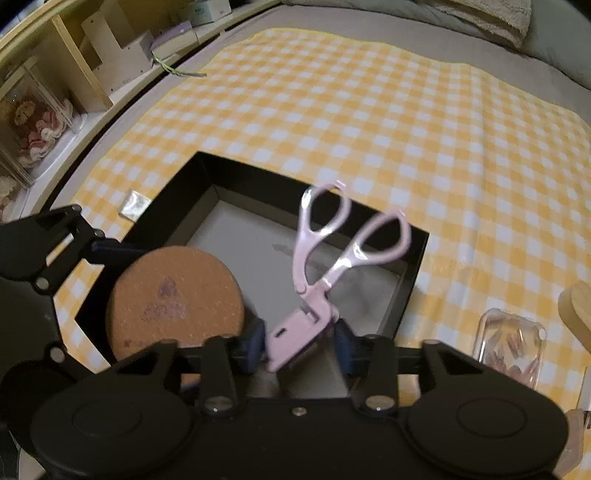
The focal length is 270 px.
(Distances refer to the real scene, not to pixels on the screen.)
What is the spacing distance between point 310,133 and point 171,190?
18.3 centimetres

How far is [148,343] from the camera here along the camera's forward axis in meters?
0.14

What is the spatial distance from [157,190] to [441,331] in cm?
32.4

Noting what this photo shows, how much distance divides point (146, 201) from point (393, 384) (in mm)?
301

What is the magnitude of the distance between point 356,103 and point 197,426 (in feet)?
1.27

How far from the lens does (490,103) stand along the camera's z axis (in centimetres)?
30.7

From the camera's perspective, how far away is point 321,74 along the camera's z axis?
0.37 meters

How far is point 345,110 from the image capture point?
0.33 meters

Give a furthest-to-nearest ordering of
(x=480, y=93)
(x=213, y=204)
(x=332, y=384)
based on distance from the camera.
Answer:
(x=480, y=93), (x=213, y=204), (x=332, y=384)

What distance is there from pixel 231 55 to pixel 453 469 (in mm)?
614

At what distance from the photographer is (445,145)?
0.28m

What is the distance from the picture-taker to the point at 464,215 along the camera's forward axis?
235 millimetres

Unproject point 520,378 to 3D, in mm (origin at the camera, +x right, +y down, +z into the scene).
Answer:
(181, 101, 157)

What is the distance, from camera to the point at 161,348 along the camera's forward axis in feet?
0.26

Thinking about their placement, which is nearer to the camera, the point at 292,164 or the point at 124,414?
the point at 124,414

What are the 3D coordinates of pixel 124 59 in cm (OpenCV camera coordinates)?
(-36.8, -40.8, 36.8)

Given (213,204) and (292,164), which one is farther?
(292,164)

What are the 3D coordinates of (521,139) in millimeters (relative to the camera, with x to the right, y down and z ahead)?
(311, -166, 269)

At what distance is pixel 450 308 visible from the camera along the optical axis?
0.20 m

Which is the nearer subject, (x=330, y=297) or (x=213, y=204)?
(x=330, y=297)

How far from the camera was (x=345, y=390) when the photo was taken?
18.3cm

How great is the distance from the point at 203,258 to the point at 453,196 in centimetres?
24.1

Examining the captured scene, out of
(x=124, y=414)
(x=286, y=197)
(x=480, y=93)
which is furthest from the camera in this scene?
(x=480, y=93)
